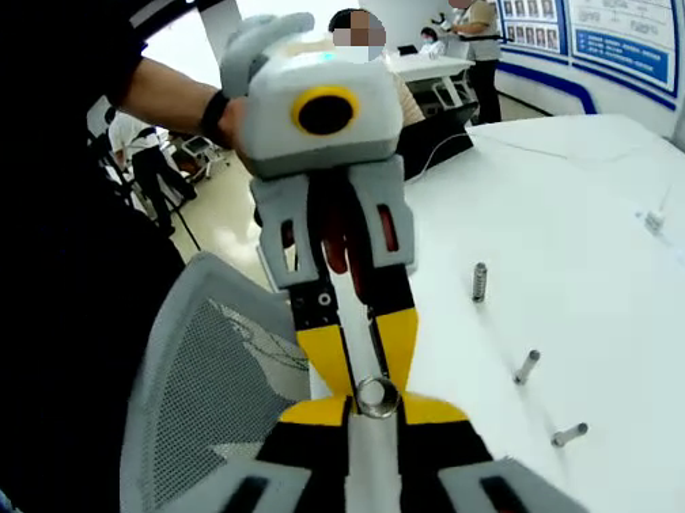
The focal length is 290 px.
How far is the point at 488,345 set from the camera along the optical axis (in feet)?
0.888

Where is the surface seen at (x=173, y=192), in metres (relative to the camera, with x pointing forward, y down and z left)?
(2.978, -0.774, 2.070)

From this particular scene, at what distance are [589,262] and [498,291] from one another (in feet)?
0.506

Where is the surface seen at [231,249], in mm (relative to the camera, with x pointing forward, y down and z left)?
(2091, -58, 855)

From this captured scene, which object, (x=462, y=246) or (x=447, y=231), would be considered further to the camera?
(x=447, y=231)

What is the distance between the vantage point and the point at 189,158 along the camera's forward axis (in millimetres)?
3490

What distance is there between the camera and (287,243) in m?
0.143

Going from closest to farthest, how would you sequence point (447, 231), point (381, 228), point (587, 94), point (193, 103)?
point (381, 228) → point (193, 103) → point (447, 231) → point (587, 94)

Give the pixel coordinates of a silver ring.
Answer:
[378, 396]

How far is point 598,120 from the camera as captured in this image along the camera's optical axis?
1.885 feet

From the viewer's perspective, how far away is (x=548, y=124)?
1.976 feet

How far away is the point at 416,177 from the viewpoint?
552 mm

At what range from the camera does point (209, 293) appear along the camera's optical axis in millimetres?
294

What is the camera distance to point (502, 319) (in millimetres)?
286

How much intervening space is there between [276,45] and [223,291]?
267 millimetres

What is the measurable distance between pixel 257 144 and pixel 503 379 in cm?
29.3

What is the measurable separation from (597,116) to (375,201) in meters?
1.070

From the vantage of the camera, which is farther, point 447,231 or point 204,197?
point 204,197
